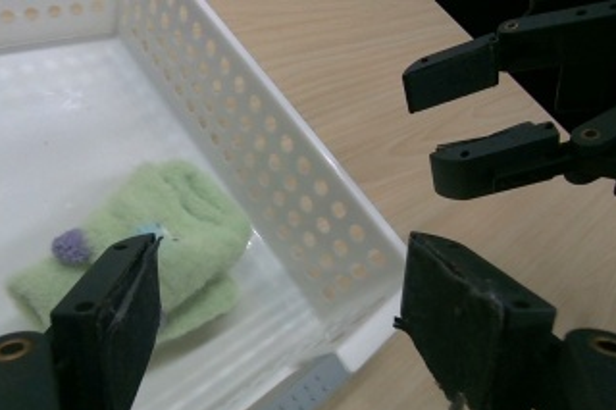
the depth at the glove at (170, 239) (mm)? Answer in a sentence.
Seen from the camera, the glove at (170, 239) lies at a depth of 197 mm.

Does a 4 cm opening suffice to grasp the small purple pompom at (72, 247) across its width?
Yes.

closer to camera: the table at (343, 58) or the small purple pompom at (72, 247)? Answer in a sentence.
Between the table at (343, 58) and the small purple pompom at (72, 247), the one more in the foreground is the small purple pompom.

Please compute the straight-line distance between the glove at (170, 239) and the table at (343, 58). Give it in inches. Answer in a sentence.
The direct distance between the glove at (170, 239) and the table at (343, 58) works out to 11.9 in.

